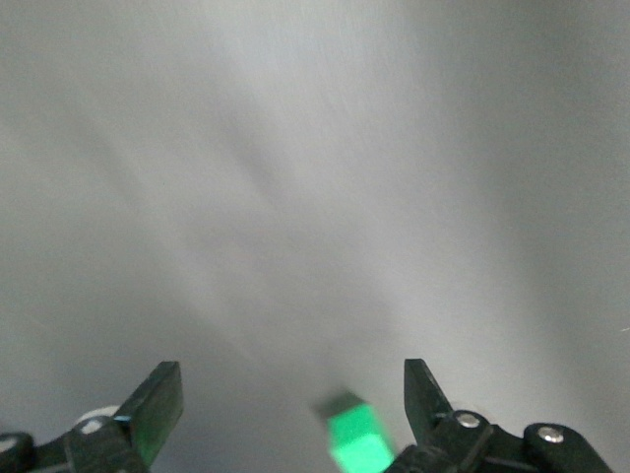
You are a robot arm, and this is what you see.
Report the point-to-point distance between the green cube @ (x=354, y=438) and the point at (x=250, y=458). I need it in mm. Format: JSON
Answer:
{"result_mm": 101}
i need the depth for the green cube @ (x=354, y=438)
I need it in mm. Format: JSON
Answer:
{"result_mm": 289}
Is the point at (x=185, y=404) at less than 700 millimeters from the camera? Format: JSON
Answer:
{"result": true}
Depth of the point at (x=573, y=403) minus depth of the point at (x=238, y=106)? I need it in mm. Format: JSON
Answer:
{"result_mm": 64}
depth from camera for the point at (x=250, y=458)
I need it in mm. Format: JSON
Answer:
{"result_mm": 326}
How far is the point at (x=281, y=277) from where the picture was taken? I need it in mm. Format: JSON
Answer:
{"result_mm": 284}
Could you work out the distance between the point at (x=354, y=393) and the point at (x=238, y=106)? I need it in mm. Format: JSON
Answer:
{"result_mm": 237}
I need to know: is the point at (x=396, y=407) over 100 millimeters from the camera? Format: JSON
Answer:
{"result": true}
